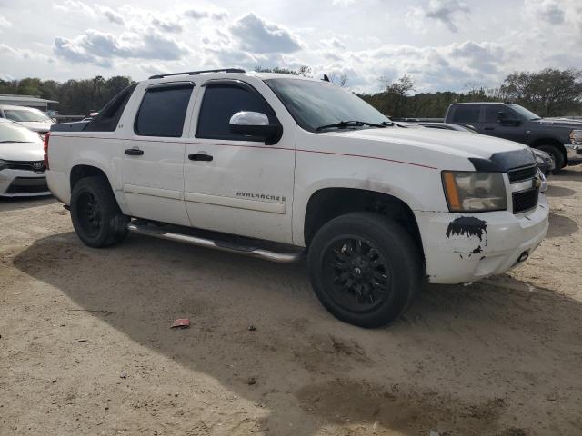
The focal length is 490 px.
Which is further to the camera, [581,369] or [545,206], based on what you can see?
[545,206]

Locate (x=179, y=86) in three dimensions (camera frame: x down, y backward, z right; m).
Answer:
(-1.29, -4.80, -1.09)

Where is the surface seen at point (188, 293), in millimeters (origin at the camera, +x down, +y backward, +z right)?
(674, -4352, -908)

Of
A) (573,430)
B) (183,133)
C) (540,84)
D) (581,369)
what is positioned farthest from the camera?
(540,84)

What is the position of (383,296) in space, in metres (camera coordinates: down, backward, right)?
(0.56, -3.48, 0.65)

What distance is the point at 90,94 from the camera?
52.9 meters

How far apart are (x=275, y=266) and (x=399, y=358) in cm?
210

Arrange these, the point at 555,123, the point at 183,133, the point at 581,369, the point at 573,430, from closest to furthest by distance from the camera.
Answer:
1. the point at 573,430
2. the point at 581,369
3. the point at 183,133
4. the point at 555,123

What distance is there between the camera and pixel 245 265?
16.8 ft

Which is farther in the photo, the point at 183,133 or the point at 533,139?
the point at 533,139

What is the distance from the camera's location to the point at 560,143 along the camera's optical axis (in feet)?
38.6

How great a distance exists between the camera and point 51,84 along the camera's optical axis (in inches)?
2734

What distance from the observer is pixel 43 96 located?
6241 cm

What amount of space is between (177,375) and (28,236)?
430 centimetres

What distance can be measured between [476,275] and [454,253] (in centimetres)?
25

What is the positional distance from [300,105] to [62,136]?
323 centimetres

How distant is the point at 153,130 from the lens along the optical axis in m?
4.87

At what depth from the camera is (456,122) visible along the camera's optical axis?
42.5ft

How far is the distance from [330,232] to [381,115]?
1.77 meters

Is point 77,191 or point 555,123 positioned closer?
point 77,191

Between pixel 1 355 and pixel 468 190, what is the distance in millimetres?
3286

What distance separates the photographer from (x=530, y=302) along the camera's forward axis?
163 inches

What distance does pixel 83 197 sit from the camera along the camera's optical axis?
562cm
